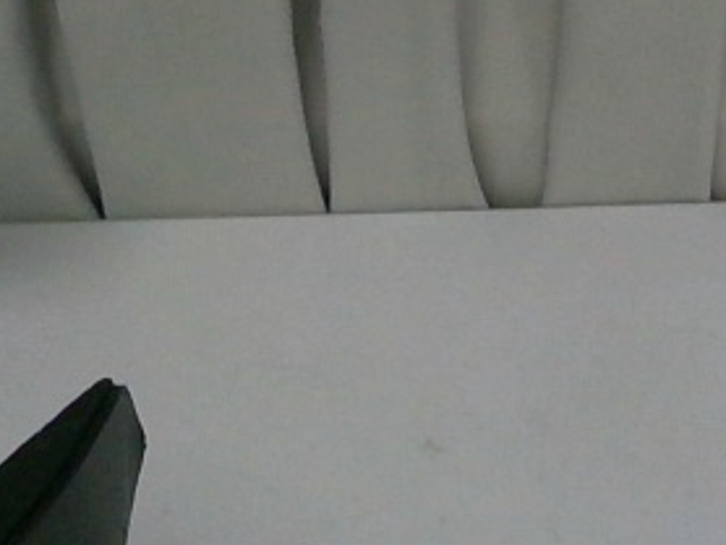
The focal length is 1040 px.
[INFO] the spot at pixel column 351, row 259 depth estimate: 566 mm
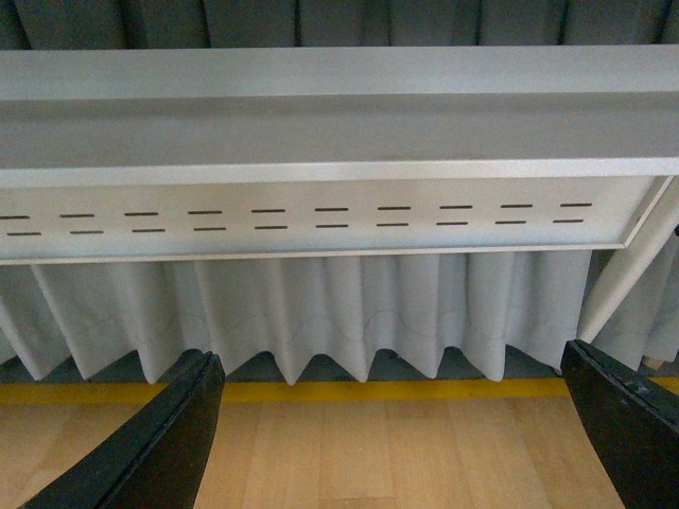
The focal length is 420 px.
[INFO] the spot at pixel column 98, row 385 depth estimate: 770 mm
